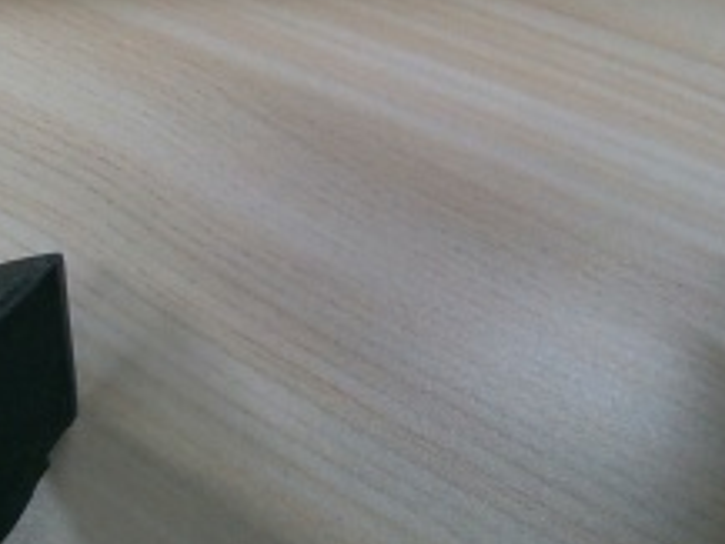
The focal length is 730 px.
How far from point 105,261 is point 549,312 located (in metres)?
0.08

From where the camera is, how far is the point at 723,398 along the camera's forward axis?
4.75 inches

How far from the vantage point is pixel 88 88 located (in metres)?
0.15

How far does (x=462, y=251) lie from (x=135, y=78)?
0.251ft

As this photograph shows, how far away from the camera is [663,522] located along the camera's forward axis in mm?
115

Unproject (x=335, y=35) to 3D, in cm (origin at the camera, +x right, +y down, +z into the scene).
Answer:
(-0.6, -5.0, 14.9)

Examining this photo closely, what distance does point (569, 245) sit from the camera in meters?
0.13

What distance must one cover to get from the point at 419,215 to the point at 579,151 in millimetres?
33

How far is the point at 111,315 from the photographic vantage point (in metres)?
0.13

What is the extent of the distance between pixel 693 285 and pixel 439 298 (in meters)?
0.04

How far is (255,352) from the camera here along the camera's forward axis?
12.6 centimetres

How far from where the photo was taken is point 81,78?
148 mm

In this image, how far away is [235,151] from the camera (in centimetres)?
14.0

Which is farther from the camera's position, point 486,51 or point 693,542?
point 486,51

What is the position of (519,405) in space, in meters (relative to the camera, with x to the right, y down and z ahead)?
(0.026, 0.022, 0.121)

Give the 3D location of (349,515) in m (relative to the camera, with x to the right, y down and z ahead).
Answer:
(-0.002, 0.038, 0.116)

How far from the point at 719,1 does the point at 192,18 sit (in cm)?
11.0

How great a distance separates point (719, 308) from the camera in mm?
125
